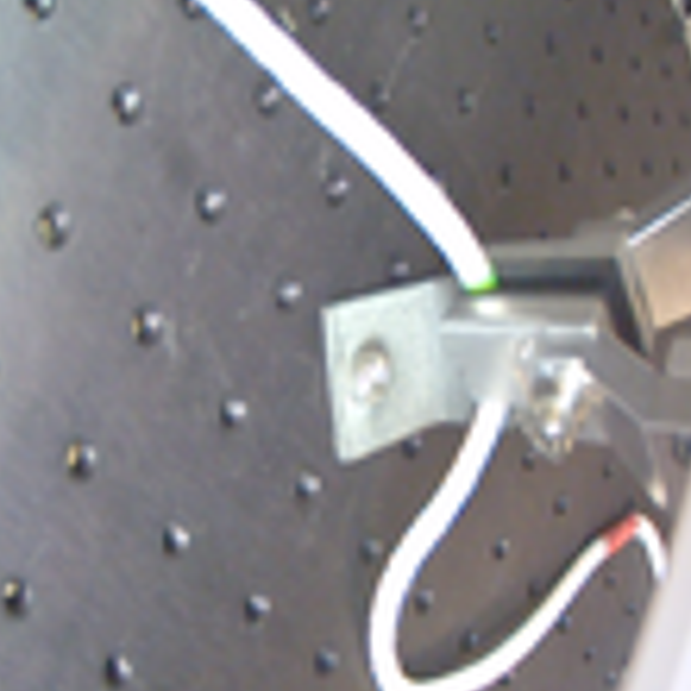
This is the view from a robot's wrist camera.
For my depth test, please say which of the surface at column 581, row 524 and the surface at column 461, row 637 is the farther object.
The surface at column 581, row 524.

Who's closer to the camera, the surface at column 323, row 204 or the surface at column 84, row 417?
The surface at column 84, row 417.

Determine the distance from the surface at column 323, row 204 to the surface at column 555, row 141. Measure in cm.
About 10.5 cm.

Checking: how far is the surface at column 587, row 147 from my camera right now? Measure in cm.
About 23.2 cm.

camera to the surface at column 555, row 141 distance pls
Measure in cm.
About 21.9 cm.

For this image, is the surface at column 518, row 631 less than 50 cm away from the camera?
Yes.

